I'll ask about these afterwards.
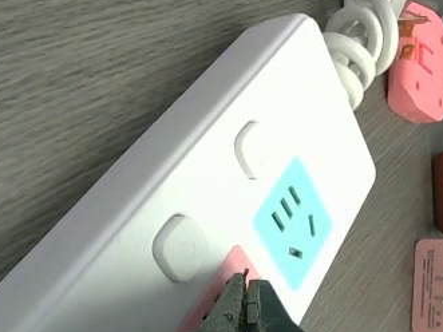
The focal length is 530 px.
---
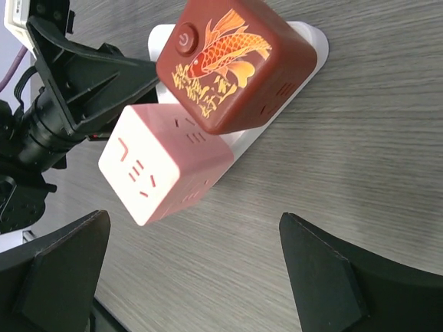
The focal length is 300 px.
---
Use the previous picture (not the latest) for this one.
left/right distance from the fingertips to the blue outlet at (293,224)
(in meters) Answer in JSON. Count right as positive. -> {"right_m": 0.015}
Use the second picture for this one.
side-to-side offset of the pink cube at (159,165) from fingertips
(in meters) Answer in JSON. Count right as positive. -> {"right_m": -0.020}
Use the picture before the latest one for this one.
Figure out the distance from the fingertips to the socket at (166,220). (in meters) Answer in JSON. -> {"result_m": 0.032}
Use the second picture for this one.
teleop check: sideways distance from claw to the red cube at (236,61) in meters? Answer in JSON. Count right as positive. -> {"right_m": 0.019}
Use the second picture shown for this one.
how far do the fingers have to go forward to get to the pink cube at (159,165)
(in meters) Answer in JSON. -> {"result_m": 0.038}
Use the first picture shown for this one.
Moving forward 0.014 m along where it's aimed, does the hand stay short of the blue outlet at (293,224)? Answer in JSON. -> {"result": true}
